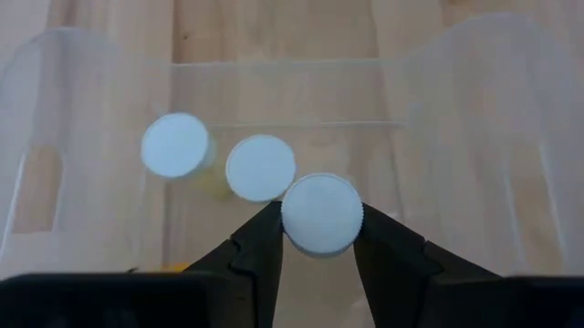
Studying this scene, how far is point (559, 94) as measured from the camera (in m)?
0.19

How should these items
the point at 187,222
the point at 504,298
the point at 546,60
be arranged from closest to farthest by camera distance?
the point at 504,298
the point at 187,222
the point at 546,60

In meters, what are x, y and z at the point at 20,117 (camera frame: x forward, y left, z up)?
(0.191, 0.178, 0.033)

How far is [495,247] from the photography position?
16.5cm

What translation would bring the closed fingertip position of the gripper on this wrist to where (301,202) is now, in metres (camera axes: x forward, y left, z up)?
(-0.012, 0.008, 0.007)

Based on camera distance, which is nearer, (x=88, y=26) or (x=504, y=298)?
(x=504, y=298)

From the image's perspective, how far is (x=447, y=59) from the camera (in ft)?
0.64

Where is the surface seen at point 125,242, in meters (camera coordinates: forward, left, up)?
(0.170, 0.097, -0.044)

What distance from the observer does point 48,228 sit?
17.3 cm

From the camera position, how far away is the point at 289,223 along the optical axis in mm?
94

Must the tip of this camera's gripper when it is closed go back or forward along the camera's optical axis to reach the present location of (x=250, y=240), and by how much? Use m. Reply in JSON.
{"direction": "back", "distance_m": 0.036}

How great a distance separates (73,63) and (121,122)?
2.36 inches

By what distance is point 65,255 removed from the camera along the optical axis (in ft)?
0.55

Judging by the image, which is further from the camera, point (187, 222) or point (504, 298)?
point (187, 222)

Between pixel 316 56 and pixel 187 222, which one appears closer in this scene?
pixel 187 222

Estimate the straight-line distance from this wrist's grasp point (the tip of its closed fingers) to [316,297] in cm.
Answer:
7.2

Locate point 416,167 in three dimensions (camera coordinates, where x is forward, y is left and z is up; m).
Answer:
(0.177, -0.074, 0.000)

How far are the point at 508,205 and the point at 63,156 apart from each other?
0.890 ft

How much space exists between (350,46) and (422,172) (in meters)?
0.10

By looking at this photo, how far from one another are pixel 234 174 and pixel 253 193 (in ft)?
0.03

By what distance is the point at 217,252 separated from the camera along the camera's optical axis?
68 mm

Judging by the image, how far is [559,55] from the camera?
0.19 metres

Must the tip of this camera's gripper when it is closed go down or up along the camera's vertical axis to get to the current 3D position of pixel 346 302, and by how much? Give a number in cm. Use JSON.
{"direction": "down", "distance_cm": 5.4}

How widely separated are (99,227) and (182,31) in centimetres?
13.9

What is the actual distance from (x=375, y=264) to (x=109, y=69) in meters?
0.21

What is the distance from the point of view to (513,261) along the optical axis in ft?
0.53

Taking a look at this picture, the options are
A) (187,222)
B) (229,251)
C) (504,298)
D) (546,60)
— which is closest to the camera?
(504,298)
